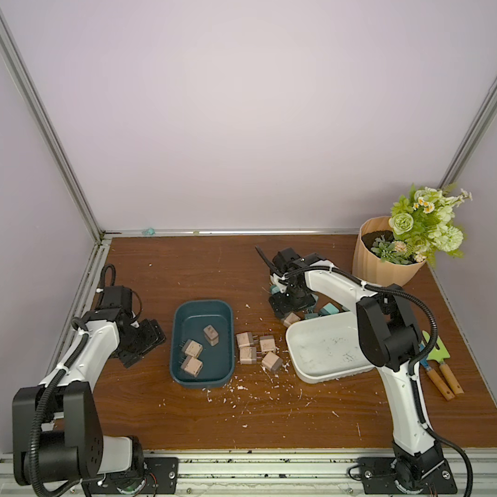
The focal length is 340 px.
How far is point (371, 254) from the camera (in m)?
0.929
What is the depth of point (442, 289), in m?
1.133
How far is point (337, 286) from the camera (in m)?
0.675
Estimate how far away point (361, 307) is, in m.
0.586
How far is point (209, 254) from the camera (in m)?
1.179
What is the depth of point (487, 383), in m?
0.925
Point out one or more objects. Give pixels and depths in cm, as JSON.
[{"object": "pink plug held", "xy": [192, 347], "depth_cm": 91.6}, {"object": "green artificial flower plant", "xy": [420, 223], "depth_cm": 87.1}, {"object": "dark teal storage tray", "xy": [191, 318], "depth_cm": 99.5}]
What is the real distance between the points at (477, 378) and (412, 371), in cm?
46.4
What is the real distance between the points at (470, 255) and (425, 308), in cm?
52.6
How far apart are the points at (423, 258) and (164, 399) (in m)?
0.780
